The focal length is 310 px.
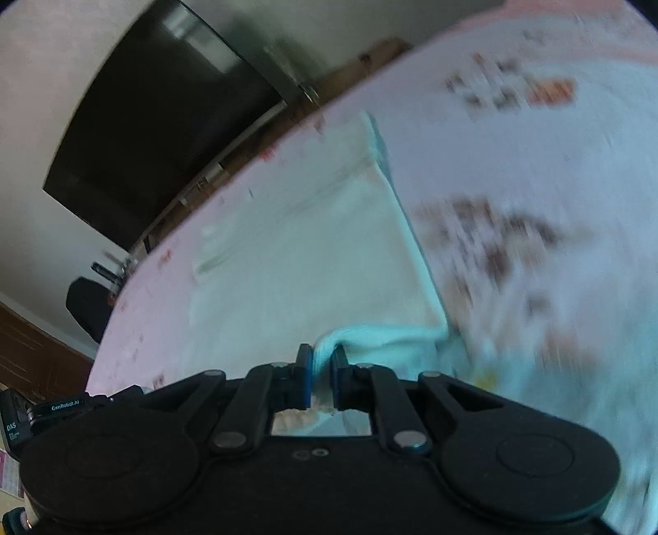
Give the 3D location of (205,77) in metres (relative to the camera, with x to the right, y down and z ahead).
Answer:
(-0.424, -0.730, 0.852)

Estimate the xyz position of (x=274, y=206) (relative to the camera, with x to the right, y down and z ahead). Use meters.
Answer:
(-0.080, -0.120, 0.476)

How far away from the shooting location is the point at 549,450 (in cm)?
4.4

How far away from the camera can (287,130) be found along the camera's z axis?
0.95 meters

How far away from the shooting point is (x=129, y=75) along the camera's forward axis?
77.1cm

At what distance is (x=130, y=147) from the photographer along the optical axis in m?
1.01

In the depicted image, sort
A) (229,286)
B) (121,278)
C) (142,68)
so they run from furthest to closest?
1. (121,278)
2. (142,68)
3. (229,286)

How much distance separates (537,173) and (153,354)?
2.062 ft

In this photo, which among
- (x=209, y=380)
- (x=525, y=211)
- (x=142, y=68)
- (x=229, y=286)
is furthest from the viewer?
(x=142, y=68)

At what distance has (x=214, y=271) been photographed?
490 mm

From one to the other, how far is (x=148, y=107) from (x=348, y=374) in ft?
4.15

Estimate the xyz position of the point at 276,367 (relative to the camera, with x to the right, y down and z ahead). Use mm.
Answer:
(-16, 29, 100)

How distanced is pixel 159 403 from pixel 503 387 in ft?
0.61

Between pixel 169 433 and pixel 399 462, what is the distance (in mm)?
48

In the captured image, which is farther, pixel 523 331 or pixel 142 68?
pixel 142 68

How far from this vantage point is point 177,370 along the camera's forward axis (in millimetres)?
413

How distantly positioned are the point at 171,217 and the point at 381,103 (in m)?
1.22

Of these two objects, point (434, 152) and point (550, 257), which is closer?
point (550, 257)

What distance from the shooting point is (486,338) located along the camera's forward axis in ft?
0.60

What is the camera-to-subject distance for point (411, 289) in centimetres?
23.9

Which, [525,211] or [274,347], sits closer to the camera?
[525,211]

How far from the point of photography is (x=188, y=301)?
1.665 ft

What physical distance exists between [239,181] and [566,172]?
2.181ft
